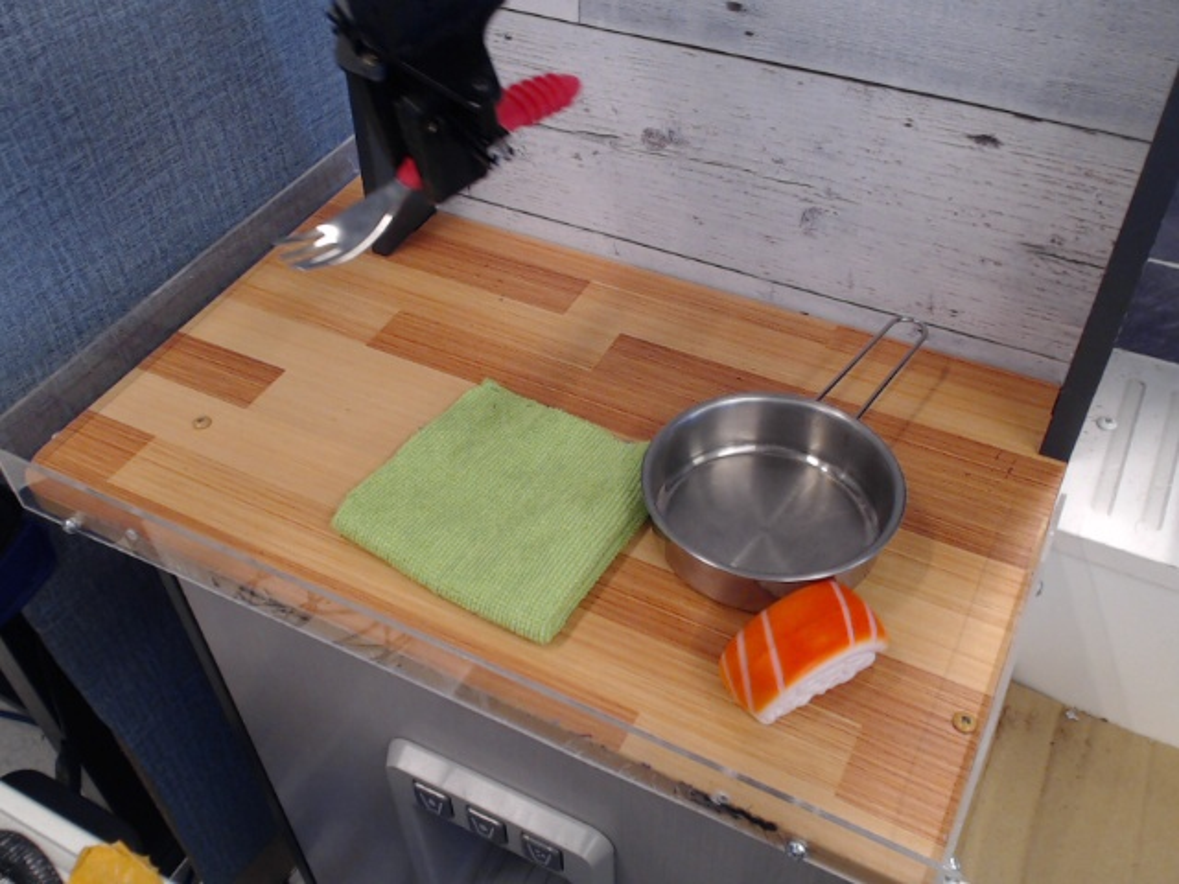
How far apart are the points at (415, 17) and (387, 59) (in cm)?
1.8
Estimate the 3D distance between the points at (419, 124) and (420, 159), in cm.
2.3
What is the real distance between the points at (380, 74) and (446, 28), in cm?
4.1
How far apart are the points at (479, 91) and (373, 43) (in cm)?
4.6
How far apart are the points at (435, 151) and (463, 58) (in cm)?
3.6
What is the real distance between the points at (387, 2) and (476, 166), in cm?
8.0
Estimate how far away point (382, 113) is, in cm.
41.7
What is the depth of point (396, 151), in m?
0.434
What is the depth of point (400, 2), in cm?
35.6
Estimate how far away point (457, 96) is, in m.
0.359
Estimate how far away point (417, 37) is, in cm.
36.9
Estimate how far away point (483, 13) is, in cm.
37.8
